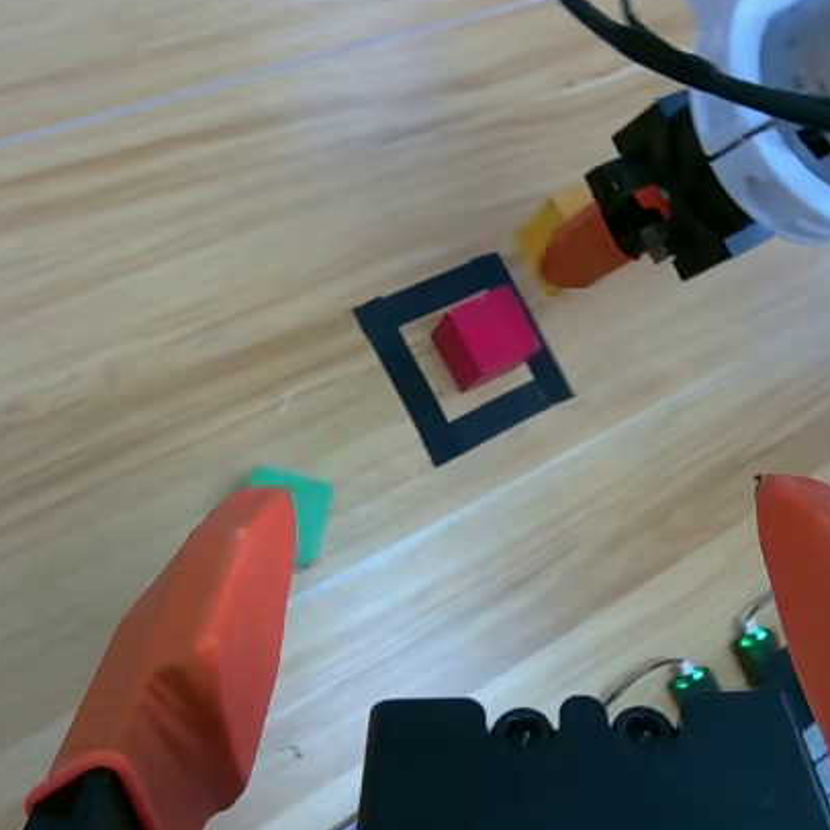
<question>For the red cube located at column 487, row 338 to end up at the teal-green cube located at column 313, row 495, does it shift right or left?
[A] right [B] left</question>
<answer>B</answer>
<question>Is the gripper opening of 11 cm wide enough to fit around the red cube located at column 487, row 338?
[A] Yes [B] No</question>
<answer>A</answer>
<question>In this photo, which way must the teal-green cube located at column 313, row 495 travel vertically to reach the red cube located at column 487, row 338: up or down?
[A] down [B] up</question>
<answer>B</answer>
